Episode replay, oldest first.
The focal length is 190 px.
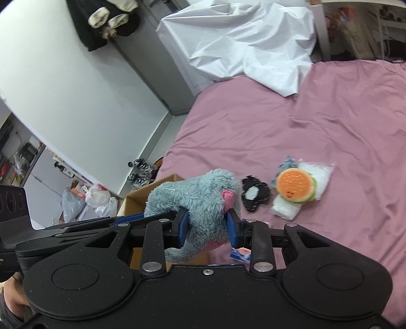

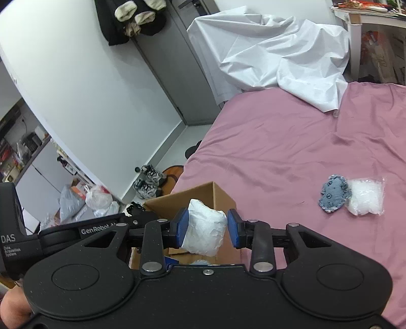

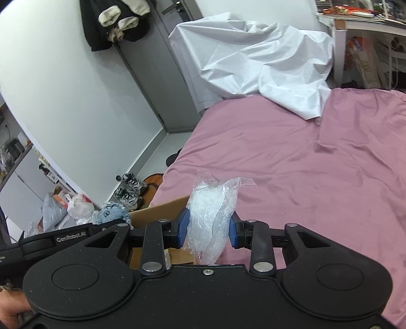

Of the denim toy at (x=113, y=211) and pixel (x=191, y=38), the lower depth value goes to the denim toy at (x=113, y=211).
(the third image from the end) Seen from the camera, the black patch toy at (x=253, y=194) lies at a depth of 33.1 centimetres.
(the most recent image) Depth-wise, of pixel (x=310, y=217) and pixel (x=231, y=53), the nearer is pixel (x=310, y=217).
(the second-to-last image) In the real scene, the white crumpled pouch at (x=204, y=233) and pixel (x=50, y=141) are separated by 239.6 centimetres, point to point.
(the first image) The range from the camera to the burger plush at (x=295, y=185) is 25.3 centimetres.
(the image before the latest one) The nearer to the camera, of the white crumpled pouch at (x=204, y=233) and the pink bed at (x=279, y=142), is the white crumpled pouch.
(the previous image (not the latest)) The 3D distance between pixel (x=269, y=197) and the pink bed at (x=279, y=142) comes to 15.3 centimetres.
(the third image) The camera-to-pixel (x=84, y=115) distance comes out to 107.0 centimetres.
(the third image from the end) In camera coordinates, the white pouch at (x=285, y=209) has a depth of 26.8 centimetres.
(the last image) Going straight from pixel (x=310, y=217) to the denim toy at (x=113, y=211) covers 29.4 centimetres.
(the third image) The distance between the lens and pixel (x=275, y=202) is 31.5 centimetres.
